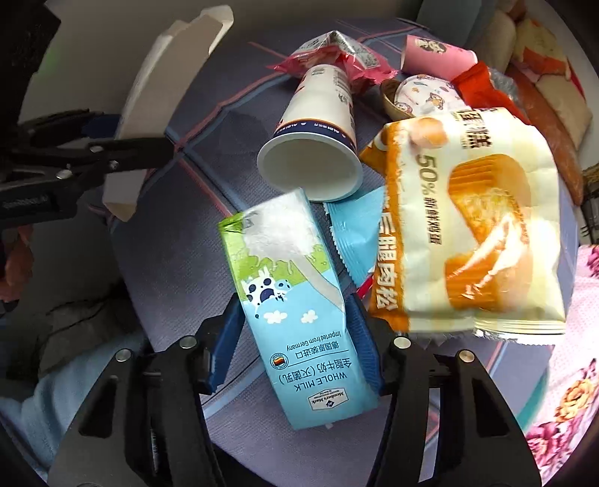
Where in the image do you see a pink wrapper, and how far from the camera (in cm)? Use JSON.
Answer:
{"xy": [337, 56], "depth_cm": 14.0}

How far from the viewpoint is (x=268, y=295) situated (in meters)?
0.105

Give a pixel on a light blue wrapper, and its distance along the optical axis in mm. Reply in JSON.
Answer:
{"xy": [356, 232], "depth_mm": 132}

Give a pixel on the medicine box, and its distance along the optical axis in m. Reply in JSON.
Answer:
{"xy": [164, 93], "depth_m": 0.086}

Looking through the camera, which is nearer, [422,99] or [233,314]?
[233,314]

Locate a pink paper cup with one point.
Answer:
(434, 56)

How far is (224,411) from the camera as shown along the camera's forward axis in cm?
12.1

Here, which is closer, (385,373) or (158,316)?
(385,373)

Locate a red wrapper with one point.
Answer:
(483, 89)

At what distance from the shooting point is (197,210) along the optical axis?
0.506 ft

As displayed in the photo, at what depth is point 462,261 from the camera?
0.085 metres

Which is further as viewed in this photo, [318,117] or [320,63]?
[320,63]

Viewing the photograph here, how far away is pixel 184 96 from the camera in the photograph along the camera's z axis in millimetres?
181

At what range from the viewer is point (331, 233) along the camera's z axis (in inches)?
5.94

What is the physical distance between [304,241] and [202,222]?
8.4cm

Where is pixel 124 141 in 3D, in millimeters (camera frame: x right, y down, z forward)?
(-89, -52, 87)

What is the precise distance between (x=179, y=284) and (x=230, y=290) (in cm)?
3.7

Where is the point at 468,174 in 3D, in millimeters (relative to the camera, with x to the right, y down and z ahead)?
(71, -28, 73)

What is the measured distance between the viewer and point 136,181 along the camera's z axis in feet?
0.362

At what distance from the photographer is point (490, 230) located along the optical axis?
0.076 m

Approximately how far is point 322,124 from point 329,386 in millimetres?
125
